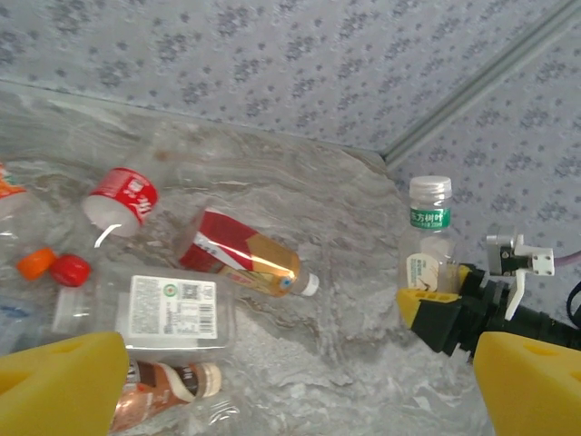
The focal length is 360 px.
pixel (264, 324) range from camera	17.9 inches
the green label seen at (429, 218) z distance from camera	14.0 inches
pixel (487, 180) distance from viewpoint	29.6 inches
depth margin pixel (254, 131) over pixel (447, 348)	11.3 inches
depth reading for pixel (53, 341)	12.0 inches
